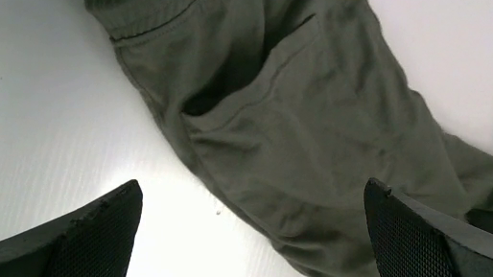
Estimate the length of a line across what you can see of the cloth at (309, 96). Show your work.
Real size ≈ 18.9 cm
Opposite edges: (197, 174), (385, 44)
Size in pixels = √((385 − 197)² + (174 − 44)²) = 229 px
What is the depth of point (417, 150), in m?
0.335
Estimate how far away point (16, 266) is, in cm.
7.1
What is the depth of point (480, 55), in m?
0.416
